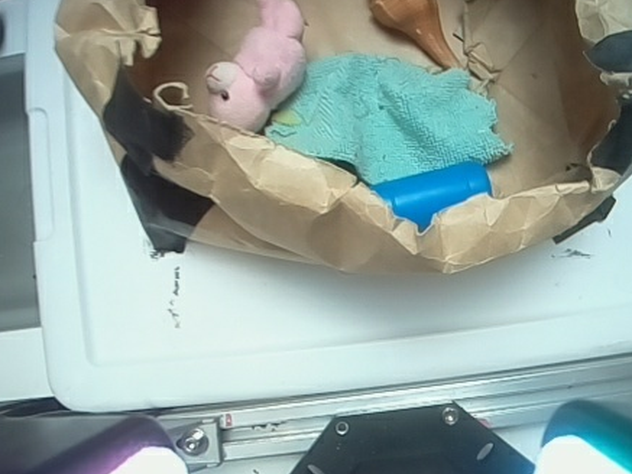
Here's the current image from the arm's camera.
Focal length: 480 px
the spot at 379,331 ↔ the shell at 408,9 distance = 19.6 centimetres.
the spot at 346,130 distance from lens = 28.6 centimetres.
depth at the spot at 467,234 = 19.6 centimetres.
